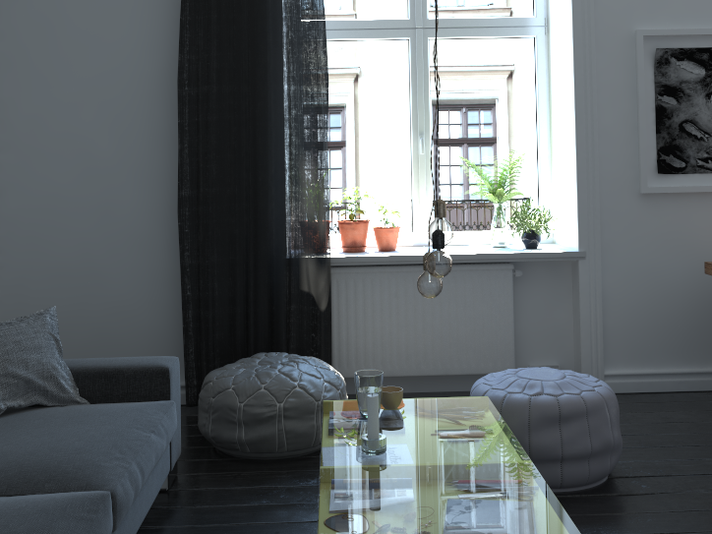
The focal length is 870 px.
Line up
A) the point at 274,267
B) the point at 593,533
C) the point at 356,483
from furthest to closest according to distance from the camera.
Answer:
the point at 356,483, the point at 274,267, the point at 593,533

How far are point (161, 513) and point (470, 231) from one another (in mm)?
2585

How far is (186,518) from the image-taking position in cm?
325

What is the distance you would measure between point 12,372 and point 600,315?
2988 millimetres

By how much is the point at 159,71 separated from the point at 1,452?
2.43 meters

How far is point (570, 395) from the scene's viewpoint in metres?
3.42

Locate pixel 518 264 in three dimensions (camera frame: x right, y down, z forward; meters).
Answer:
(0.90, -0.02, 4.85)

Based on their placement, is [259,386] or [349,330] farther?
[349,330]

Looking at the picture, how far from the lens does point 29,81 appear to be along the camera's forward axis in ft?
14.9

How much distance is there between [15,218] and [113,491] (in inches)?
101

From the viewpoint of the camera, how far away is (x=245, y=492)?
349 cm

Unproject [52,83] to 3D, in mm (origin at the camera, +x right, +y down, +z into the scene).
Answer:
(-1631, -983, 4559)

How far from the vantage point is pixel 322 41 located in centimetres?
446

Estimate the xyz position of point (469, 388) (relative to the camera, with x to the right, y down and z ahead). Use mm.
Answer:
(626, 661, 4916)

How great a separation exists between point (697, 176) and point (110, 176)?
3.18m

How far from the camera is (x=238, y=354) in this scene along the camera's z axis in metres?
4.60

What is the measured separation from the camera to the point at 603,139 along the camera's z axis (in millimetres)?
4666

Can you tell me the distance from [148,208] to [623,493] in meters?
2.71

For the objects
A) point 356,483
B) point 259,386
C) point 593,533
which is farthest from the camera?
point 356,483

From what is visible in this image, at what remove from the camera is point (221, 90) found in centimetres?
444

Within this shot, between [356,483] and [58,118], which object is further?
[356,483]

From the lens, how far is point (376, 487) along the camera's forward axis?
394 inches

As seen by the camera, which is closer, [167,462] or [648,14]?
[167,462]
